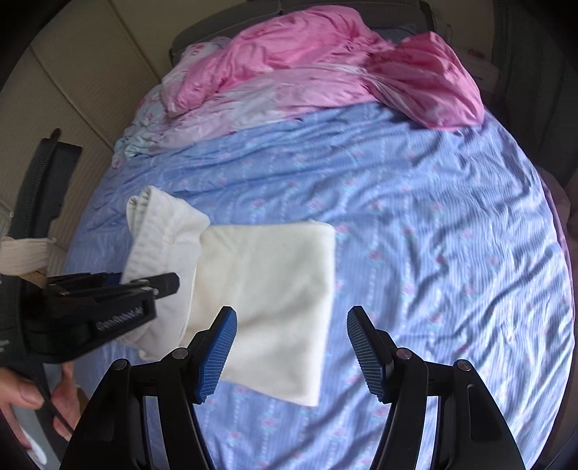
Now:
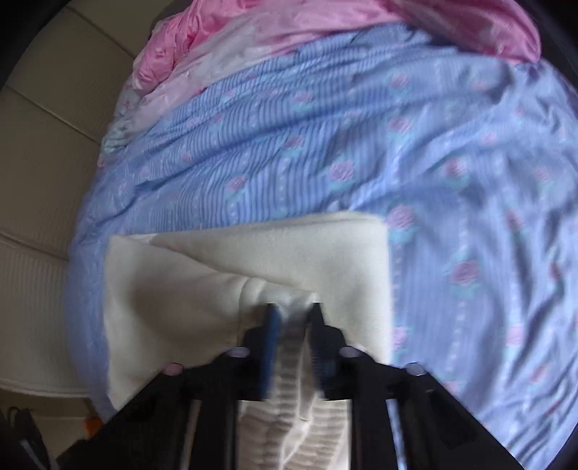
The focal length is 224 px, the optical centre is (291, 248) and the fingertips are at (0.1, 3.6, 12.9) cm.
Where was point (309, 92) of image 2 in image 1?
[304, 156]
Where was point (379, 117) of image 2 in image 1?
[340, 176]
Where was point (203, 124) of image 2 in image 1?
[234, 160]
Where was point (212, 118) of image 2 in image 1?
[242, 158]
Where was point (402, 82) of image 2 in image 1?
[359, 154]
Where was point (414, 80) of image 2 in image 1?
[367, 153]
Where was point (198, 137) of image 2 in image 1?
[232, 170]
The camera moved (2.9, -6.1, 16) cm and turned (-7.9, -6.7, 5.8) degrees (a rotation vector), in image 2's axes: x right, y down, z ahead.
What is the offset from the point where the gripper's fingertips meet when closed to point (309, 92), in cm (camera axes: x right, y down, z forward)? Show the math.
In image 1: (304, 156)
Lens distortion: too large to triangulate
Depth ~ 18.9 cm
Right of the camera ~ 1.8 cm
Down from the camera ~ -16.1 cm
From the fingertips = (right, down, depth) - fingertips = (1.8, -16.1, 18.9) - (0.1, 3.6, 12.9) = (1.7, -19.7, 6.0) cm
Is that point where the fingertips would close? no
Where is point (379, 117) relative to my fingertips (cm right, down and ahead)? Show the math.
In image 1: (340, 176)
Lens distortion: too large to triangulate
Depth ~ 16.4 cm
Right of the camera ~ 7.9 cm
Down from the camera ~ -11.8 cm
From the fingertips = (right, down, depth) - fingertips = (7.9, -11.8, 16.4) - (0.1, 3.6, 12.9) = (7.8, -15.4, 3.5) cm
Is that point where the fingertips would close? no
